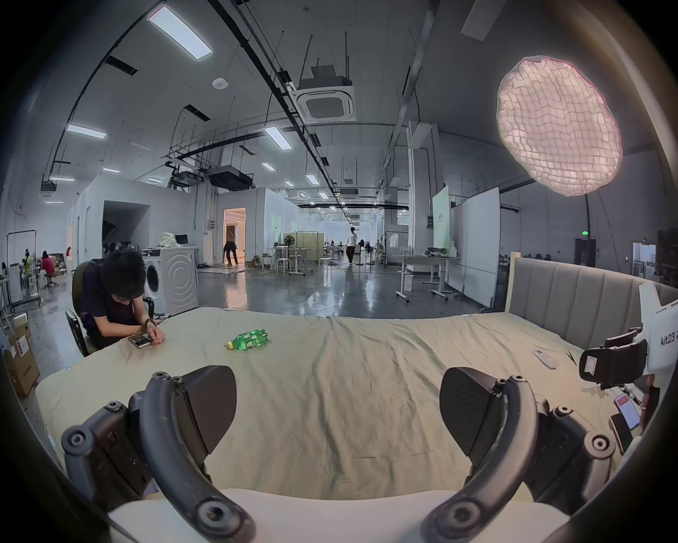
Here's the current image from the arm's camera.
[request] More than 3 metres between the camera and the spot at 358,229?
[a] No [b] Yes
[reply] [b] Yes
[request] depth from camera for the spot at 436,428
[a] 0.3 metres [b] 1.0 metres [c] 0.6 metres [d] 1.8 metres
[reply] [a] 0.3 metres
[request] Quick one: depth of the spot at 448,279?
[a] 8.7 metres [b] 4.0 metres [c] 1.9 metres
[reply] [b] 4.0 metres
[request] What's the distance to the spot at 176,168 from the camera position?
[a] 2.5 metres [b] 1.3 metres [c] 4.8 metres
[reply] [c] 4.8 metres
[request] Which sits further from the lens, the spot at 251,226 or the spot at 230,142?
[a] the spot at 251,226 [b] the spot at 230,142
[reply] [a] the spot at 251,226
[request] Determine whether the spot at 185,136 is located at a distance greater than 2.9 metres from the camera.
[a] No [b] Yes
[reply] [b] Yes
